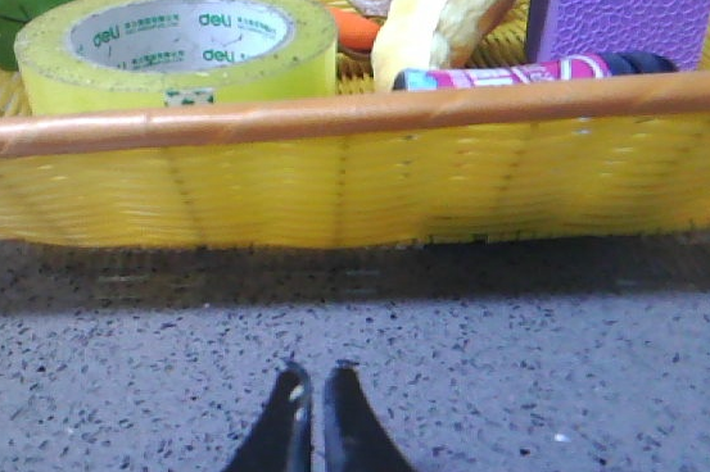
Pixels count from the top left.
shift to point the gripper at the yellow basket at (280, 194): left by 0 inches and up by 1 inch
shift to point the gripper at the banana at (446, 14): right by 2 inches and up by 3 inches
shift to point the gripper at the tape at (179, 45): left by 2 inches and up by 2 inches
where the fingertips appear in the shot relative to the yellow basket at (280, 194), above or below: below
